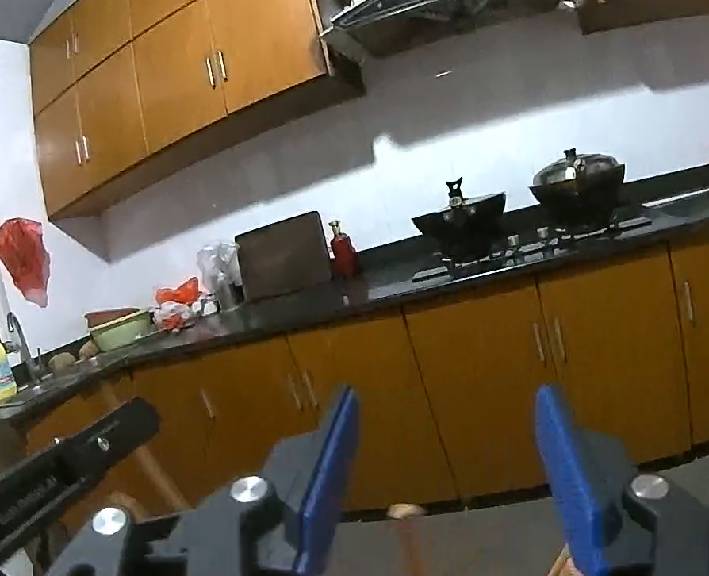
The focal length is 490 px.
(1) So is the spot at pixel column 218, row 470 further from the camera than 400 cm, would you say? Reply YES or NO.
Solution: NO
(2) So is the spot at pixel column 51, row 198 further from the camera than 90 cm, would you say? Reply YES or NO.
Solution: YES
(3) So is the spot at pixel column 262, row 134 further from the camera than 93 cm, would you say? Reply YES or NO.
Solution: YES
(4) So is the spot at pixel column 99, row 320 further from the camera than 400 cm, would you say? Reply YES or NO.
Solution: NO
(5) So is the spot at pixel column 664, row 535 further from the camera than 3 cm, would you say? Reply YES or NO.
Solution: YES
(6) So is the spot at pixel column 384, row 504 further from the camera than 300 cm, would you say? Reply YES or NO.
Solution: NO
